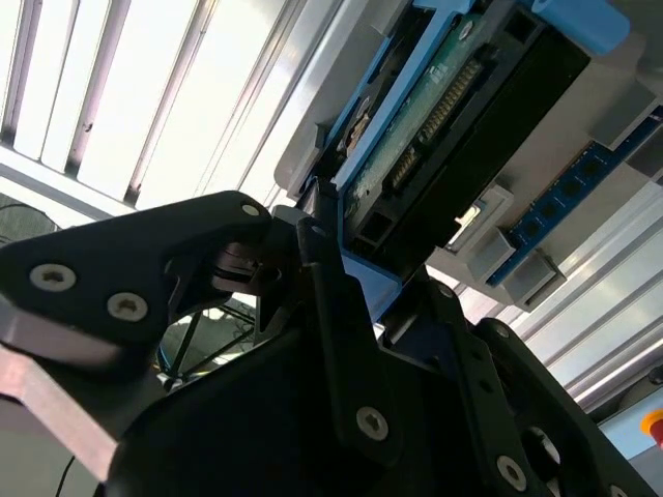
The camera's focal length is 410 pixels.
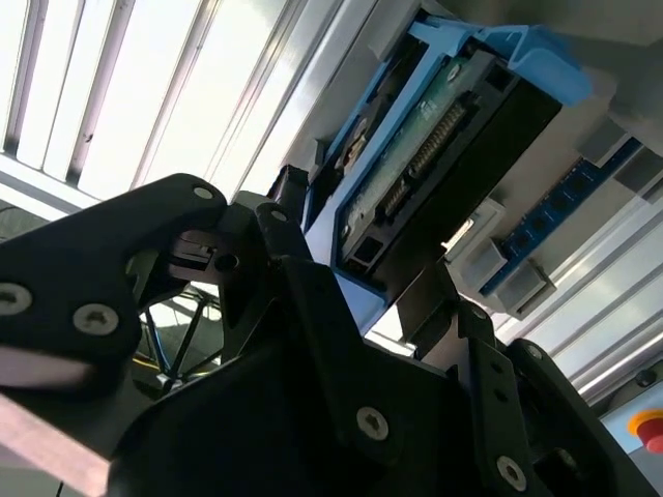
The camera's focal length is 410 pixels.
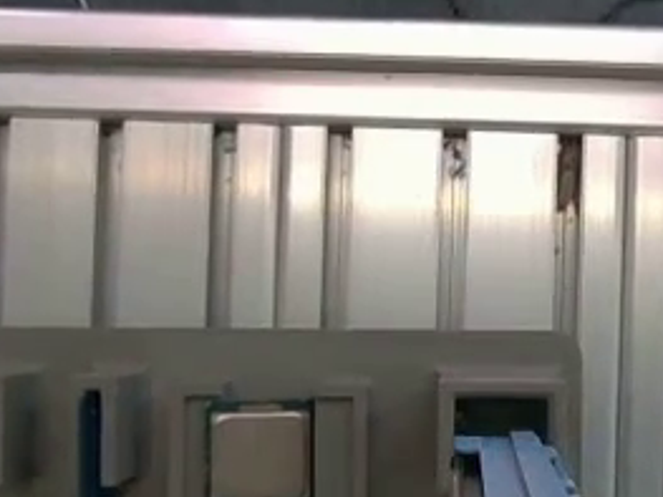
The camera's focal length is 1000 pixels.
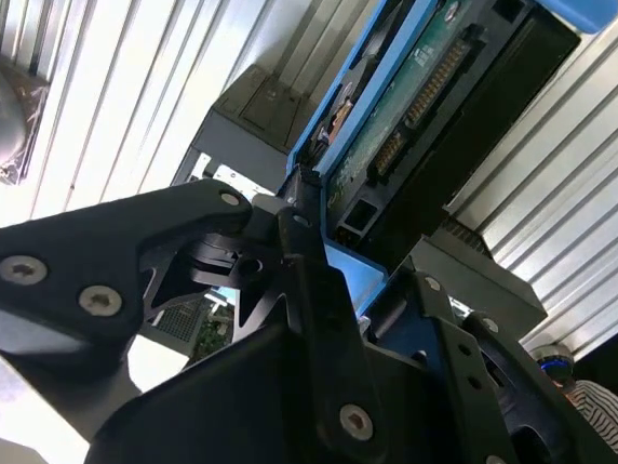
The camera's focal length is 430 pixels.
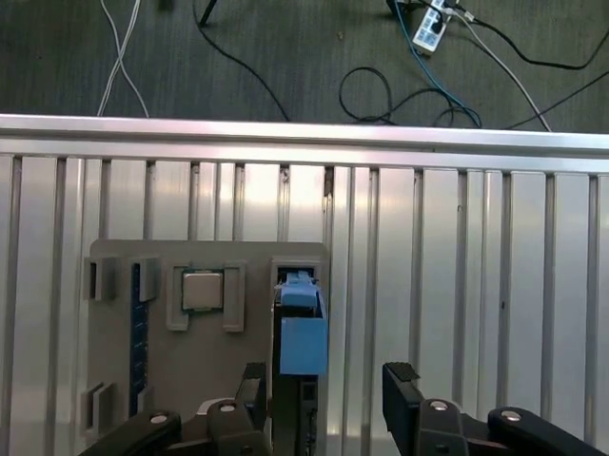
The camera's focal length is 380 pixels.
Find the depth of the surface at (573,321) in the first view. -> 33.2 cm
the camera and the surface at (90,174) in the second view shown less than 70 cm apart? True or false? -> true
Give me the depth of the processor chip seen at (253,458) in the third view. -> 33.1 cm
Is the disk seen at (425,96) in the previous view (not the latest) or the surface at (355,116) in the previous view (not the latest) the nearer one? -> the disk seen at (425,96) in the previous view (not the latest)
